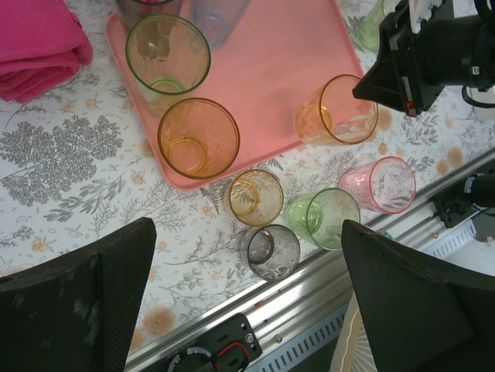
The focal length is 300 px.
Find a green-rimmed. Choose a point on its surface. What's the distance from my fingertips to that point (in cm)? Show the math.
Where the fingertips would meet: pixel (247, 224), depth ≈ 14.9 cm
Green-rimmed: pixel (317, 215), depth ≈ 48.6 cm
Ahead = object depth - fingertip depth = 48.6 - 14.9 = 33.7 cm
Right of the fingertips ≈ 11.6 cm
Down from the fingertips ≈ 2.7 cm
Straight-line distance = √(ahead² + right² + down²) = √(33.7² + 11.6² + 2.7²) = 35.7 cm
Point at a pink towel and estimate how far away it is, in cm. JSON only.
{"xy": [45, 46], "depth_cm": 33.2}
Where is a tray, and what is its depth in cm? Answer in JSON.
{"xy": [289, 46], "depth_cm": 49.7}
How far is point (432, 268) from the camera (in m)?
0.08
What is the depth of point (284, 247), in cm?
43.2
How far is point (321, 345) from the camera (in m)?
0.48
